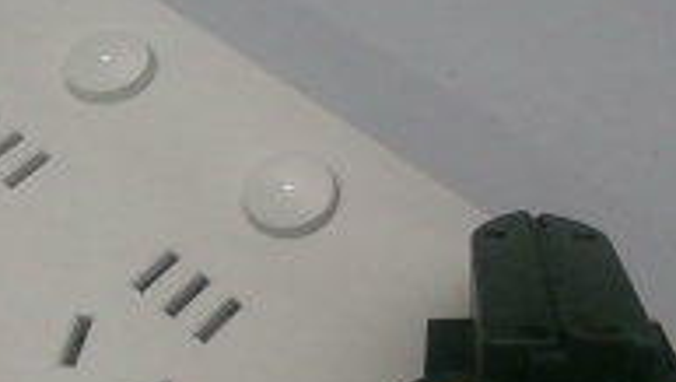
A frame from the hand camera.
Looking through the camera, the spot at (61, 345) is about 4.4 inches away.
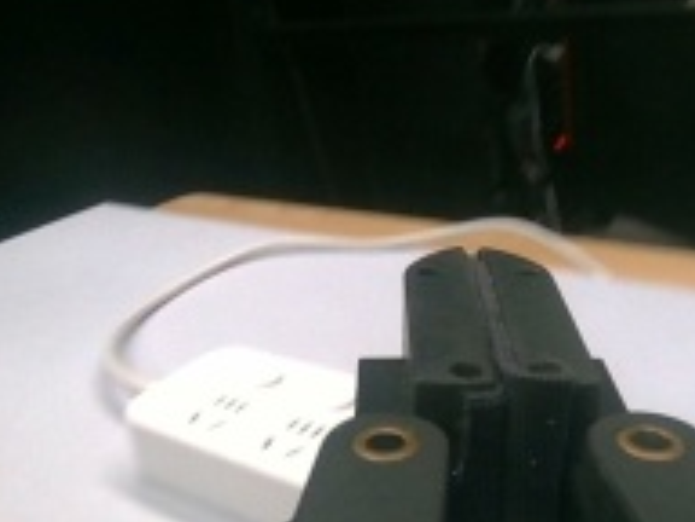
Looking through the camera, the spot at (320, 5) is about 67.0 inches away.
